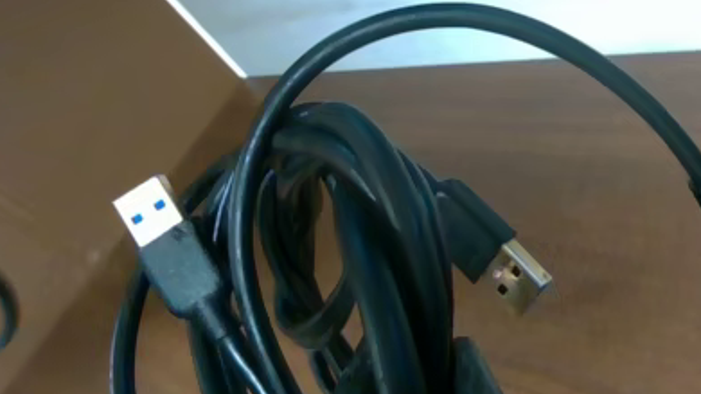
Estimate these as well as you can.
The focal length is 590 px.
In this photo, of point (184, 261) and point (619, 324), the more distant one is point (619, 324).
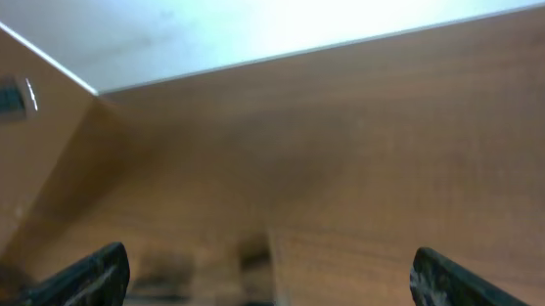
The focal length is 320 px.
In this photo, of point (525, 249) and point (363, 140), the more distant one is point (363, 140).
